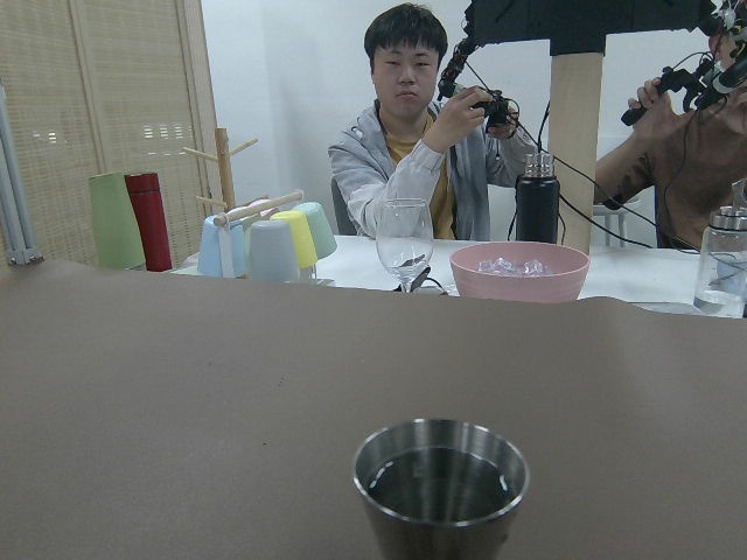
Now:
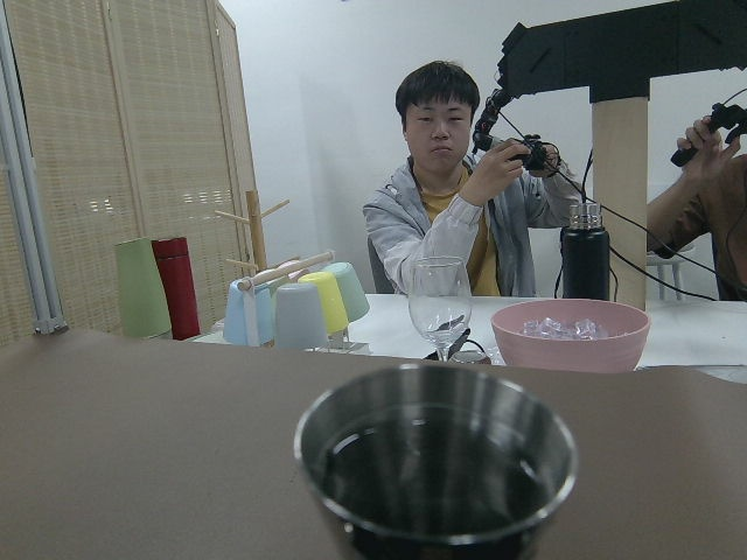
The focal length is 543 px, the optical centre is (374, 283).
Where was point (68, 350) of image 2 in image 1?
[48, 279]
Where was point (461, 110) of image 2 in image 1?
[428, 55]
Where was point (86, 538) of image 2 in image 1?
[105, 430]
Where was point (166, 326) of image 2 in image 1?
[140, 259]
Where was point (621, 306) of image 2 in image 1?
[566, 248]
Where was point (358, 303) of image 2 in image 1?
[327, 242]
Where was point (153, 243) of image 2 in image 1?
[126, 177]
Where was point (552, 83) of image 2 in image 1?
[516, 34]
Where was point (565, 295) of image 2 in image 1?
[517, 238]
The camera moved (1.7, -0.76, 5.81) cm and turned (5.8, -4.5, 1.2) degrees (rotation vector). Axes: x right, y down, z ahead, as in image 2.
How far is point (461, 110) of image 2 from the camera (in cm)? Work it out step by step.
Same point in image 1: (428, 55)
Lens distortion: small
With the camera's turn undone = (428, 55) rotated by (-5.8, 4.5, -1.2) degrees = (465, 114)
Shift in x = 465 - 461 = 4 px, too small to triangulate
Depth: about 127.0 cm
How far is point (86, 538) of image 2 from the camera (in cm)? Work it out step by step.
Same point in image 1: (105, 430)
Lens distortion: small
With the camera's turn undone = (105, 430) rotated by (-5.8, 4.5, -1.2) degrees = (152, 490)
Shift in x = 152 - 86 = 66 px
Pixels from centre = 152 - 374 = -222 px
Depth = (focal length * move right - pixels from centre * move ahead) / shift = (543 * 1.7 - (-222) * 5.81) / 66 = (923.1 - (-1289.82)) / 66 = 2212.92 / 66 = 33.5 cm
